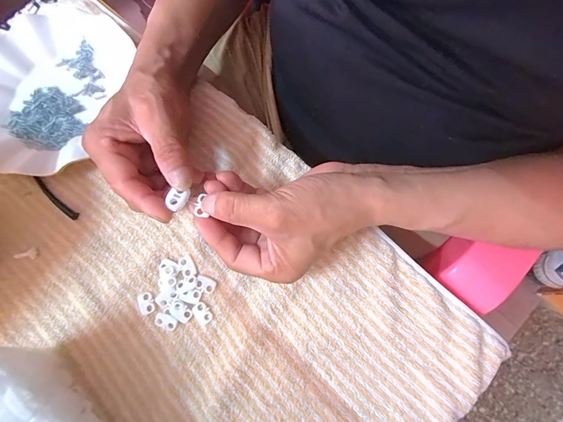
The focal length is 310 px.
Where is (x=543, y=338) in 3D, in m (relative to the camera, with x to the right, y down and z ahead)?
(0.601, 0.292, 0.713)

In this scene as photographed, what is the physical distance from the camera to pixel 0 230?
285 millimetres

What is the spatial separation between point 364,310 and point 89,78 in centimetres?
36.0

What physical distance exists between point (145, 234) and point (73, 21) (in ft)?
0.83

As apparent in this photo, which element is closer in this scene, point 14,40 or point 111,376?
point 111,376

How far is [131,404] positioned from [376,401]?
196mm

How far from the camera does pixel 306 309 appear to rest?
265 millimetres

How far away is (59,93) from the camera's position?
32.2cm

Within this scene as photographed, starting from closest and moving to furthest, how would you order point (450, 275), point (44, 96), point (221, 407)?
point (221, 407), point (450, 275), point (44, 96)

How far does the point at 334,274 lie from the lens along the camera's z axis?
0.27 meters

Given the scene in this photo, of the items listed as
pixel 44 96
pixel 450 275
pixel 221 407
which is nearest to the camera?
pixel 221 407

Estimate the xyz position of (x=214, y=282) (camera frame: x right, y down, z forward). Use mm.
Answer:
(-59, 62, 271)

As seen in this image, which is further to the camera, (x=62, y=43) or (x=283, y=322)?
(x=62, y=43)

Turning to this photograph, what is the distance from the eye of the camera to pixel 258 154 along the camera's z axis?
300mm

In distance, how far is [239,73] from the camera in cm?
35.7

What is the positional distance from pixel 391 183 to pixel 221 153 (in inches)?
6.41

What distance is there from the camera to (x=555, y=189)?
22.4 centimetres

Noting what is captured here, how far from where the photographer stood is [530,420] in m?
0.67

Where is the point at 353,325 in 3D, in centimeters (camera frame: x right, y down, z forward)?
(6.0, 9.6, 26.0)

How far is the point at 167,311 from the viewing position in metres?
0.26

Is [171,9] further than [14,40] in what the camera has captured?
No

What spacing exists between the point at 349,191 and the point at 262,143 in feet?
0.41

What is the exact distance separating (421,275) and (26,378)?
11.83 inches
